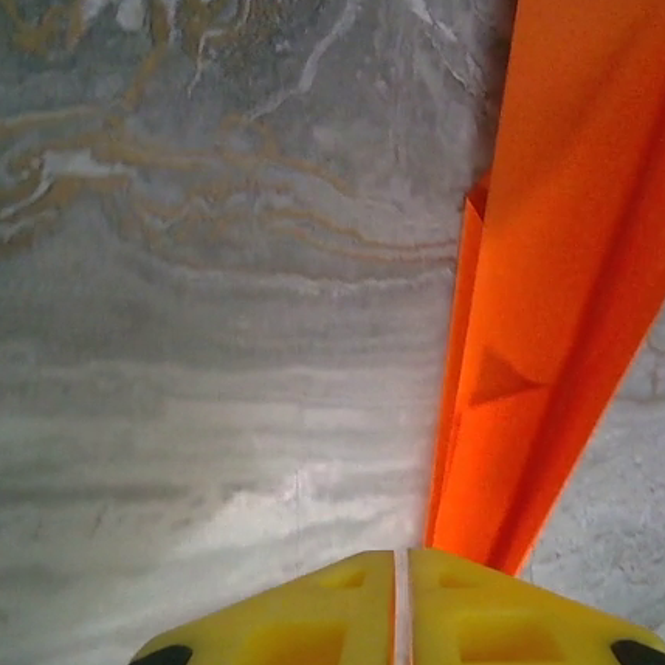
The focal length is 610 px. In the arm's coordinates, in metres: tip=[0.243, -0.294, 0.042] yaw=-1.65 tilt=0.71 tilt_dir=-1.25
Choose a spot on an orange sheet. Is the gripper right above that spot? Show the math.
Orange sheet: pixel (586, 219)
Spot straight below the gripper: (304, 516)
Offset right in the picture ≈ 0.078 m
Offset up in the picture ≈ 0.056 m
Picture right, in the arm's axes = (cos(yaw), sin(yaw)) = (cos(-1.65), sin(-1.65)) = (-0.079, -0.997)
Picture up, in the arm's axes = (-sin(yaw), cos(yaw)) = (0.997, -0.079)
Move = offset right × picture right + offset up × picture up = 0.078 × (-0.079, -0.997) + 0.056 × (0.997, -0.079) = (0.050, -0.082) m
New position = tip + move = (0.243, -0.294) + (0.050, -0.082) = (0.293, -0.376) m
Distance to move = √(0.050² + (-0.082)²) = 0.096 m
Lined up (within 0.02 m)? 0.096 ≥ 0.02, so no
